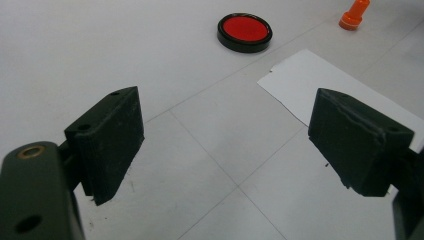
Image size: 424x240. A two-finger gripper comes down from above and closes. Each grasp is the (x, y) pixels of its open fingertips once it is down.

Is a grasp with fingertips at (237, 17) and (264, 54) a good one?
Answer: Yes

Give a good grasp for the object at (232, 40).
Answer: [[209, 28], [278, 42]]

